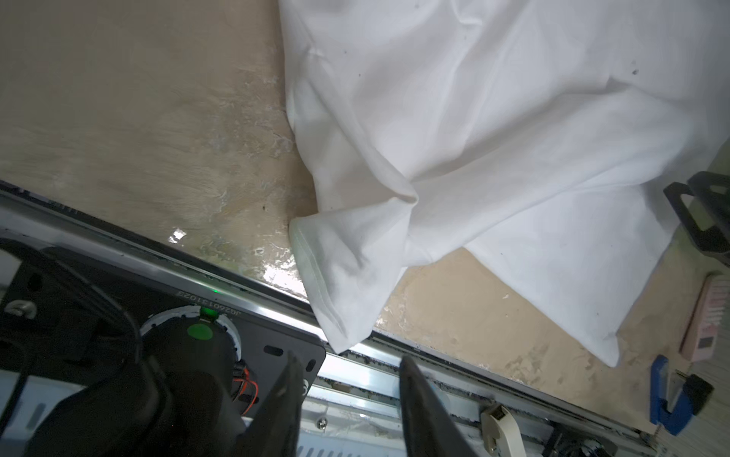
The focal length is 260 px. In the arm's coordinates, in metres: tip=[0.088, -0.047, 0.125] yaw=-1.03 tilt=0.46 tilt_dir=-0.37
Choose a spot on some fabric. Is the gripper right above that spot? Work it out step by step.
Fabric: pixel (498, 127)
Spot straight below the gripper: (303, 278)
Offset right in the image: about 0.191 m
Offset up in the image: about 0.103 m
Image right, in the arm's axes = (cos(yaw), sin(yaw)) = (cos(-1.03), sin(-1.03)) = (0.515, -0.857)
Image up, in the arm's axes = (-sin(yaw), cos(yaw)) = (0.857, 0.515)
Move = offset right * image right + offset up * image up = 0.191 * (0.515, -0.857) + 0.103 * (0.857, 0.515) = (0.187, -0.111) m
Goal = tip + move = (0.088, -0.047) + (0.187, -0.111) = (0.275, -0.158) m
Length of the move = sqrt(0.187^2 + (-0.111)^2) = 0.217 m
Lined up (within 0.02 m)? 0.217 >= 0.02, so no
